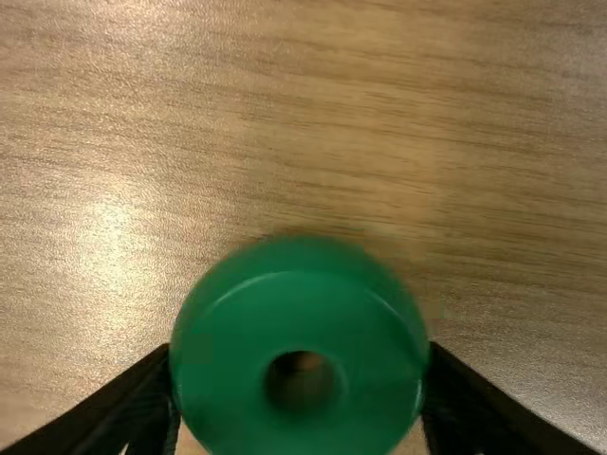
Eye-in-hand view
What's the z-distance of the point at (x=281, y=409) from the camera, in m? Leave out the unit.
0.083
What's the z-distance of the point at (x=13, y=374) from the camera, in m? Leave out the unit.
0.097
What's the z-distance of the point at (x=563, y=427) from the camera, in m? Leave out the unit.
0.099
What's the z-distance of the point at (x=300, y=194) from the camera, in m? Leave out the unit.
0.086
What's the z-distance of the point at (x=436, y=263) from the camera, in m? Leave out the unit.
0.089
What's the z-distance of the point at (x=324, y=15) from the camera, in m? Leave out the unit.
0.078
